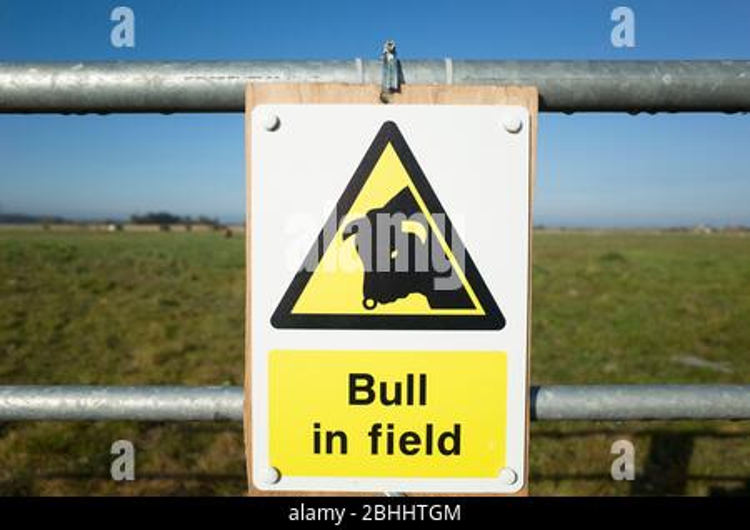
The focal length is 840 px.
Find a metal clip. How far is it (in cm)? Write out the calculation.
Location: (389, 72)
Endpoints: (387, 102), (390, 40)
Apparent size = sqrt((390 - 387)^2 + (102 - 40)^2) = 62 px
Actual size ≈ 4.6 cm
Distance from the camera = focal length * actual size / apparent size = 840 * 4.6 / 62 = 62.3 cm
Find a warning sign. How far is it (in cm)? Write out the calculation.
Location: (389, 287)
Endpoints: (382, 490), (405, 87)
Apparent size = sqrt((405 - 382)^2 + (490 - 87)^2) = 404 px
Actual size ≈ 30.8 cm
Distance from the camera = focal length * actual size / apparent size = 840 * 30.8 / 404 = 64.0 cm
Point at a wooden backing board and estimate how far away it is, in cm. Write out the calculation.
Location: (374, 97)
Endpoints: (250, 494), (414, 87)
Apparent size = sqrt((414 - 250)^2 + (494 - 87)^2) = 439 px
Actual size ≈ 33.2 cm
Distance from the camera = focal length * actual size / apparent size = 840 * 33.2 / 439 = 63.5 cm
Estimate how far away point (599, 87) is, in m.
0.626
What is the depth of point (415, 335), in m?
0.637
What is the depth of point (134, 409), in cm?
64.1
